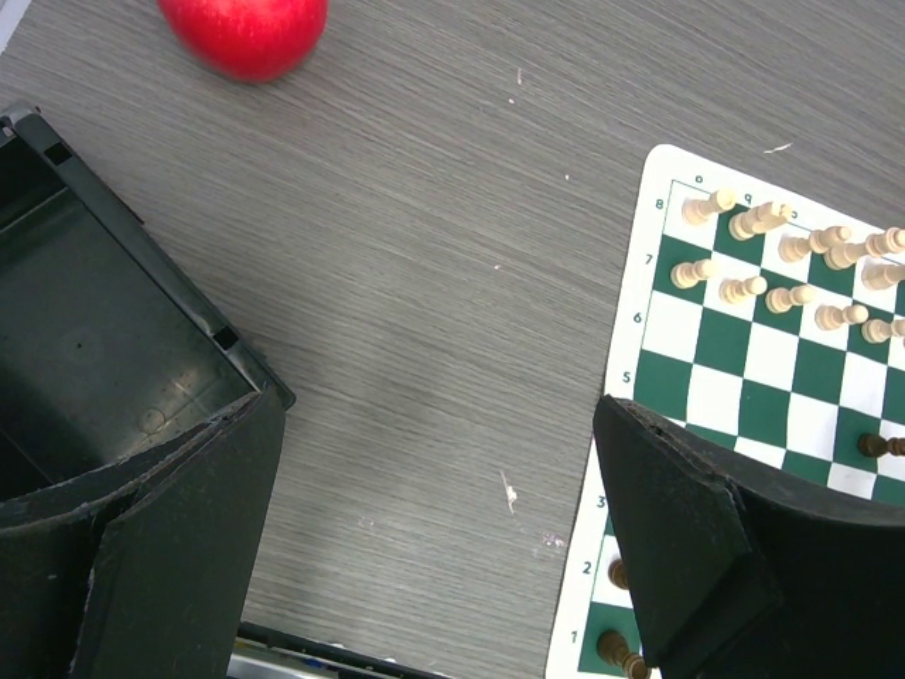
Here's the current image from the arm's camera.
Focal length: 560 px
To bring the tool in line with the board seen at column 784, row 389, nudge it right.
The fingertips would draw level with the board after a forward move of 4.6 in.
